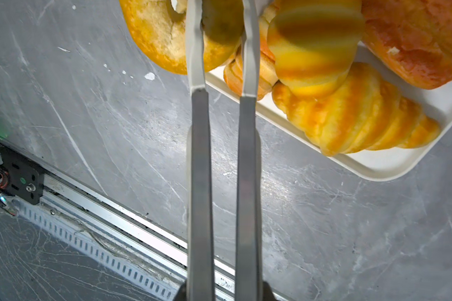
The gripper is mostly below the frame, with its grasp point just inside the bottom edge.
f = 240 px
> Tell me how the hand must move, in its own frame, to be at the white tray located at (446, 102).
21.3 cm right, 3.3 cm up, 15.8 cm forward
